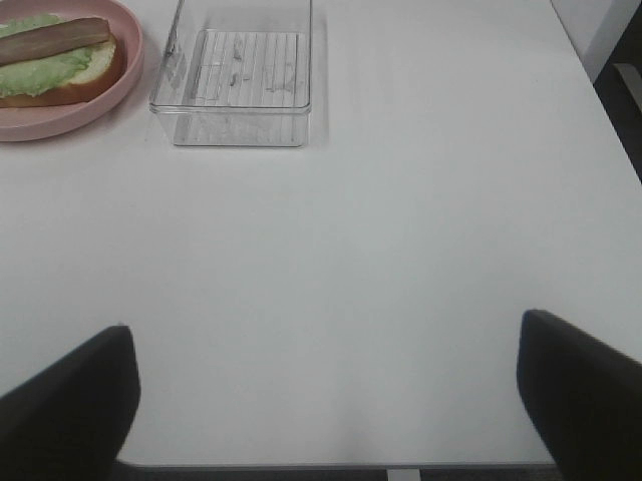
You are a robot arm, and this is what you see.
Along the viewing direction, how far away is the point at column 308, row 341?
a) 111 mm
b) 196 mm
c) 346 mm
c) 346 mm

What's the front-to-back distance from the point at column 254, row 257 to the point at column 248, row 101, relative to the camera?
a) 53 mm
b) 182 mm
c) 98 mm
c) 98 mm

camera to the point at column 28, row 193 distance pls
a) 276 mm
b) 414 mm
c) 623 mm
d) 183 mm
b) 414 mm

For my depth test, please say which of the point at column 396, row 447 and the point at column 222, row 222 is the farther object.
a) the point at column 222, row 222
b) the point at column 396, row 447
a) the point at column 222, row 222

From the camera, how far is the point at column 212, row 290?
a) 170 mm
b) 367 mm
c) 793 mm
b) 367 mm

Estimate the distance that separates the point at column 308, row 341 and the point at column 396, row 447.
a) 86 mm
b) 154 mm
a) 86 mm

